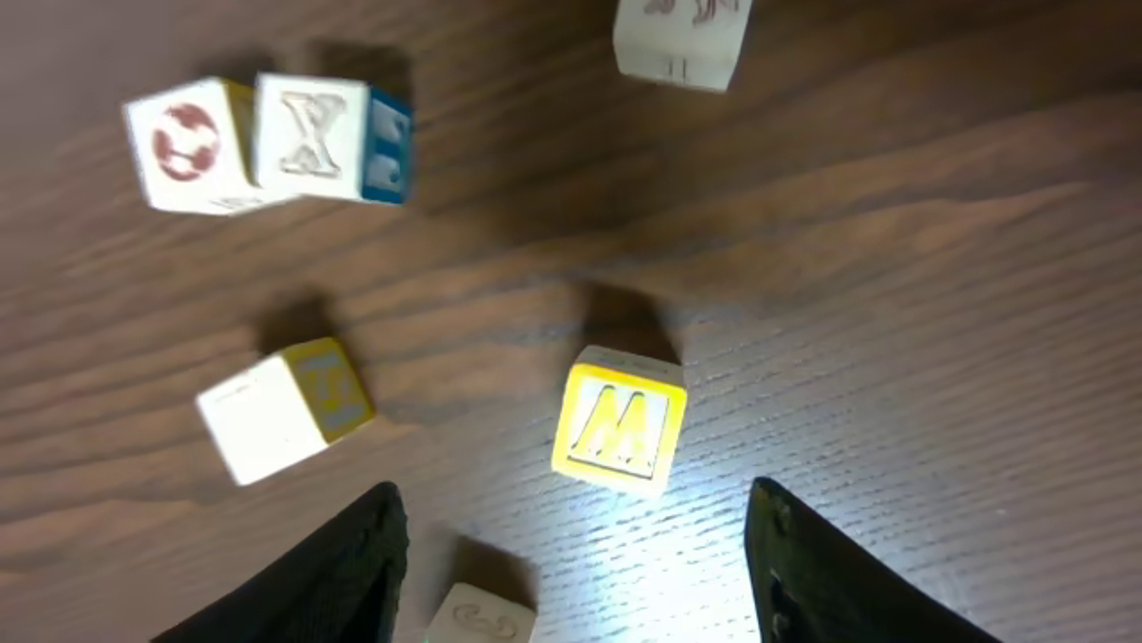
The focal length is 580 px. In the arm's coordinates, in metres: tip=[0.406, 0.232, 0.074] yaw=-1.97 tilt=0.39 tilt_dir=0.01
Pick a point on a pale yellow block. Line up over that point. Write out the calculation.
Pale yellow block: at (625, 395)
Where the gripper would land: (599, 443)
Gap right in the image ≈ 0.006 m
Gap up in the image ≈ 0.012 m
Image right, in the arm's axes = (cos(yaw), sin(yaw)) = (cos(-1.97), sin(-1.97)) = (-0.389, -0.921)
Image up, in the arm's axes = (-sin(yaw), cos(yaw)) = (0.921, -0.389)
Move = gap right × image right + gap up × image up = 0.006 × (-0.389, -0.921) + 0.012 × (0.921, -0.389) = (0.009, -0.010) m
Goal = tip + move = (0.406, 0.232) + (0.009, -0.010) = (0.415, 0.222) m
Distance to move = √(0.009² + (-0.010)²) = 0.013 m
Lined up before moving (within 0.02 m)? 0.013 < 0.02, so yes
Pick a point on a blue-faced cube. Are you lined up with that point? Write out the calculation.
Blue-faced cube: at (334, 125)
Where the gripper would land: (599, 443)
Gap right in the image ≈ -0.069 m
Gap up in the image ≈ 0.081 m
Image right, in the arm's axes = (cos(yaw), sin(yaw)) = (cos(-1.97), sin(-1.97)) = (-0.389, -0.921)
Image up, in the arm's axes = (-sin(yaw), cos(yaw)) = (0.921, -0.389)
Move = gap right × image right + gap up × image up = -0.069 × (-0.389, -0.921) + 0.081 × (0.921, -0.389) = (0.101, 0.032) m
Goal = tip + move = (0.406, 0.232) + (0.101, 0.032) = (0.507, 0.264) m
Distance to move = √(0.101² + 0.032²) = 0.106 m
Lined up (within 0.02 m)? 0.106 ≥ 0.02, so no
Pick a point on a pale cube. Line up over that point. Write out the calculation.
Pale cube: at (188, 124)
Where the gripper would land: (599, 443)
Gap right in the image ≈ -0.111 m
Gap up in the image ≈ 0.082 m
Image right, in the arm's axes = (cos(yaw), sin(yaw)) = (cos(-1.97), sin(-1.97)) = (-0.389, -0.921)
Image up, in the arm's axes = (-sin(yaw), cos(yaw)) = (0.921, -0.389)
Move = gap right × image right + gap up × image up = -0.111 × (-0.389, -0.921) + 0.082 × (0.921, -0.389) = (0.119, 0.070) m
Goal = tip + move = (0.406, 0.232) + (0.119, 0.070) = (0.525, 0.302) m
Distance to move = √(0.119² + 0.070²) = 0.138 m
Lined up before moving (within 0.02 m)? 0.138 ≥ 0.02, so no
